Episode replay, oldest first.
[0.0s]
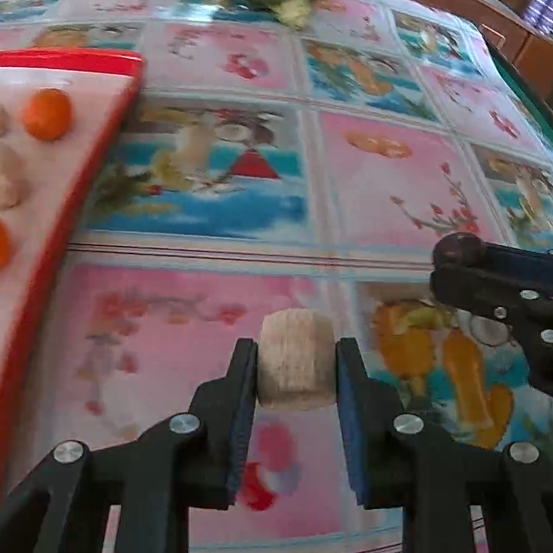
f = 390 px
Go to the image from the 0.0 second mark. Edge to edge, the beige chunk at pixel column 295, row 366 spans 2.2 centimetres.
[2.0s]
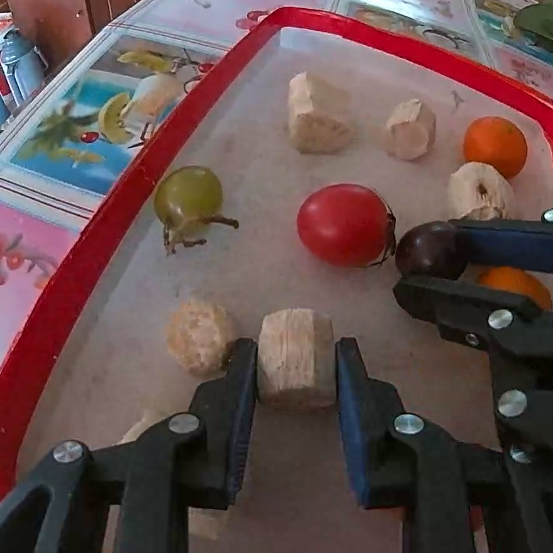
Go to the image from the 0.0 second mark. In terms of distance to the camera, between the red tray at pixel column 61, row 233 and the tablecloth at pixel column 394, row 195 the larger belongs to the tablecloth.
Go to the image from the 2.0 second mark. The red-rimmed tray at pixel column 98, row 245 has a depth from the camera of 12.2 centimetres.
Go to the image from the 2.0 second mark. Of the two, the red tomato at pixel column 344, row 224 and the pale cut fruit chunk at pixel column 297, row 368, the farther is the red tomato.
